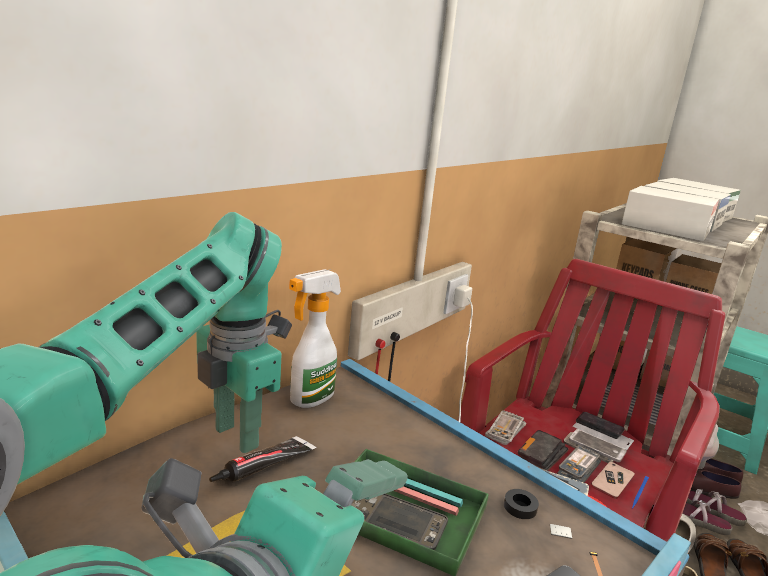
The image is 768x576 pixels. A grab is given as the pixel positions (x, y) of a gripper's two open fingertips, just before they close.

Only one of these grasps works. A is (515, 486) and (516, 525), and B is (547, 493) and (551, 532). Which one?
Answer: A

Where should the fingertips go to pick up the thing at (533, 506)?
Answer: [[496, 498], [545, 514]]

